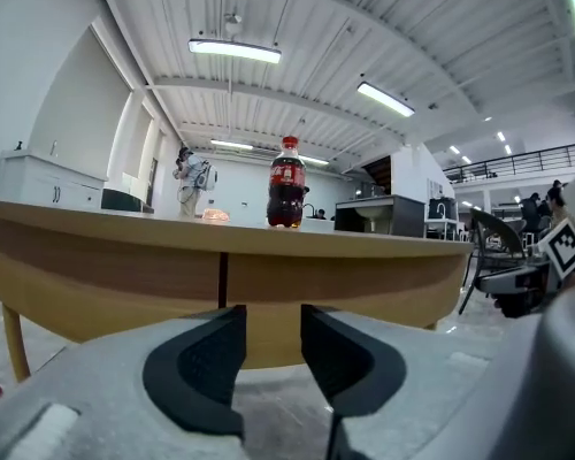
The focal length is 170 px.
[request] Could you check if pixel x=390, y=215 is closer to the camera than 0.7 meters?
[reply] No
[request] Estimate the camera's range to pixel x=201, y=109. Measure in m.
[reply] 3.22 meters
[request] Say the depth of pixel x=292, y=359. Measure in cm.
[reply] 14 centimeters
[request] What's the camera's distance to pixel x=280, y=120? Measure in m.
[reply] 3.70 meters
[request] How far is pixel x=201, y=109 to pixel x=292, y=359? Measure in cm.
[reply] 464 centimeters
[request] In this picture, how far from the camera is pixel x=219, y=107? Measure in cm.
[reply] 318 centimeters
